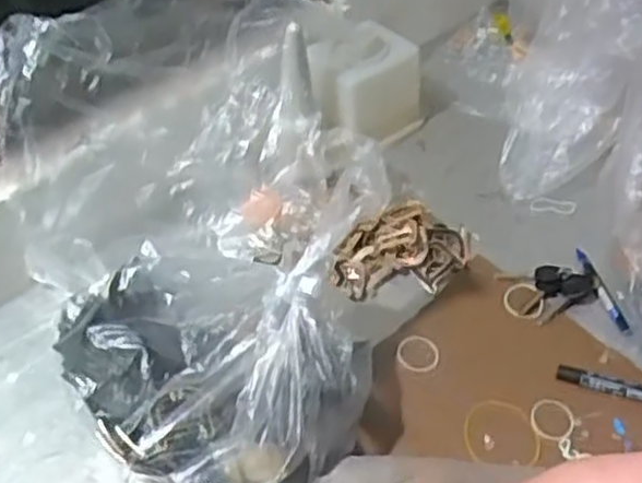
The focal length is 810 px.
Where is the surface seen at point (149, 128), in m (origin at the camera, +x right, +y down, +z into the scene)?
(-0.184, -0.122, 0.883)

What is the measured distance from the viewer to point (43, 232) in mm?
841

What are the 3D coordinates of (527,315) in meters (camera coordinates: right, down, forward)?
(0.211, 0.075, 0.813)

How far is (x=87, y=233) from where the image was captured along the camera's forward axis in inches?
34.13

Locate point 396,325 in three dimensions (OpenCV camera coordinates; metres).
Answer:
(0.078, 0.085, 0.826)

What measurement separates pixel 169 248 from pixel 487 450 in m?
0.383

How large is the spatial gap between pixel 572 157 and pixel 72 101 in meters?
0.546

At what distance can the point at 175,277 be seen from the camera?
29.65 inches

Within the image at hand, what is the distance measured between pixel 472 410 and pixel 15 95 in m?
0.525

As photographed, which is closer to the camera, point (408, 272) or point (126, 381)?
point (126, 381)

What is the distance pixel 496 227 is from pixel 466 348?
19.4 centimetres

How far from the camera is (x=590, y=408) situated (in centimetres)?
72.2

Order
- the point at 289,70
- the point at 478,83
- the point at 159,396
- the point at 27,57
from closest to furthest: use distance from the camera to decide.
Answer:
the point at 159,396
the point at 27,57
the point at 289,70
the point at 478,83

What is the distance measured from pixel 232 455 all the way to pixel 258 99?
396 mm

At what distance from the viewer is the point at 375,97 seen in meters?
0.962

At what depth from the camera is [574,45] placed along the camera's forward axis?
87.4 centimetres

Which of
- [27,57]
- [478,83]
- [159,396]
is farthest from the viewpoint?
[478,83]

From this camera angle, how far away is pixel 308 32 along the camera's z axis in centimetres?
92.8

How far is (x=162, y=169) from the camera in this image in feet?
2.892

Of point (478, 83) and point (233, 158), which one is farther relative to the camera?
point (478, 83)

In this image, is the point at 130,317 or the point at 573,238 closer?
the point at 130,317

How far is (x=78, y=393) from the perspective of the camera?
729mm

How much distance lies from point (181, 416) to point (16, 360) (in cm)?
23.0
